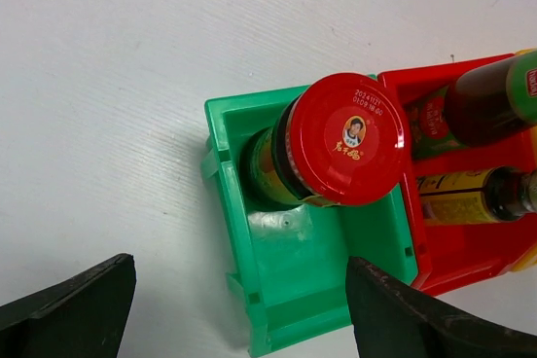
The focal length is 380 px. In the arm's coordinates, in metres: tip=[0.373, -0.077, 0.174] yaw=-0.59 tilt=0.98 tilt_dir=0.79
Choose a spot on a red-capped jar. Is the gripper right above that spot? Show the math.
Red-capped jar: at (334, 149)
Spot straight below the gripper: (191, 253)
Error right in the image ≈ 0.051 m
Error up in the image ≈ 0.053 m
Image right, in the arm's axes = (cos(yaw), sin(yaw)) = (cos(-0.59), sin(-0.59)) = (0.831, -0.556)
Image up, in the arm's axes = (-sin(yaw), cos(yaw)) = (0.556, 0.831)
Move = error right × image right + error up × image up = 0.051 × (0.831, -0.556) + 0.053 × (0.556, 0.831) = (0.072, 0.016) m
New position = tip + move = (0.373, -0.077) + (0.072, 0.016) = (0.445, -0.061) m
Distance to move = √(0.072² + 0.016²) = 0.074 m
Lined up (within 0.02 m)? 0.074 ≥ 0.02, so no
